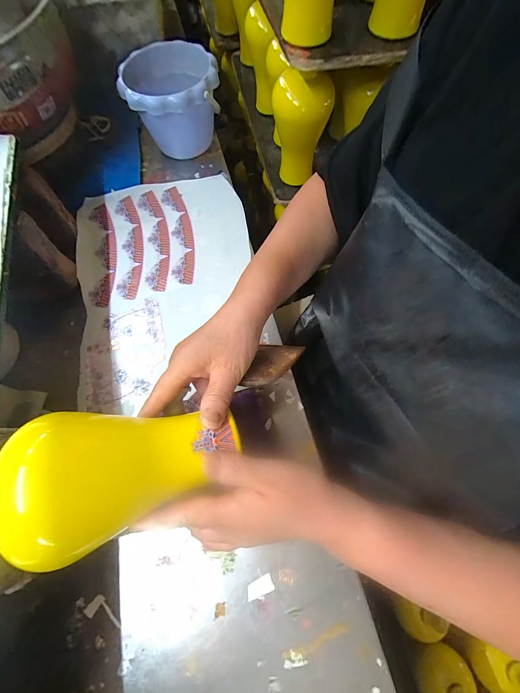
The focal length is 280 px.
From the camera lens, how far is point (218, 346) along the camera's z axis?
24.4 centimetres

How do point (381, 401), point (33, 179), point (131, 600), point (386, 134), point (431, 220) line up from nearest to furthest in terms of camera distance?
point (431, 220), point (386, 134), point (381, 401), point (131, 600), point (33, 179)

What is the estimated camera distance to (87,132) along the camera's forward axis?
1.779 feet

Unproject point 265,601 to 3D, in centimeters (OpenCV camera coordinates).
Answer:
(0.6, 26.3, 29.0)

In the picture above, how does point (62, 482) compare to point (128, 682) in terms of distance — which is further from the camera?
point (128, 682)

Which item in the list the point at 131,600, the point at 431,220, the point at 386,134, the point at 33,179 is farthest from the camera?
the point at 33,179

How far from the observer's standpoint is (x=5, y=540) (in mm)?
175

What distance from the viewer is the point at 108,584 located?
0.303 m

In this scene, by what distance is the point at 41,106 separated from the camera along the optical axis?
1.249ft

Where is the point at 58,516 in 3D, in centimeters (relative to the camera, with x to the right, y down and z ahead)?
(-13.4, 11.3, 18.7)

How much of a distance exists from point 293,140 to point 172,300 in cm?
35.4

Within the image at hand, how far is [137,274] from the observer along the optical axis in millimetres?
441

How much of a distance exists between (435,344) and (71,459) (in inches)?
10.93

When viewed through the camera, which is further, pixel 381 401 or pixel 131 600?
pixel 131 600

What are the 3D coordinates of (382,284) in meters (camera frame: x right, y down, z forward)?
(0.098, -0.050, 0.225)

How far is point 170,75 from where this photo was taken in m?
0.511

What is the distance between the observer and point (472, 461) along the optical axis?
20.7 cm

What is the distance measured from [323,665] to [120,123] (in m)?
0.879

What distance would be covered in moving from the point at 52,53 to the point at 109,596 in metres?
0.690

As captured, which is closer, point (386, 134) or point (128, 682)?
point (386, 134)

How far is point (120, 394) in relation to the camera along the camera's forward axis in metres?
0.372

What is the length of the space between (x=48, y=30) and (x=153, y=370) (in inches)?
18.35

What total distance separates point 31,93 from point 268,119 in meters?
0.526
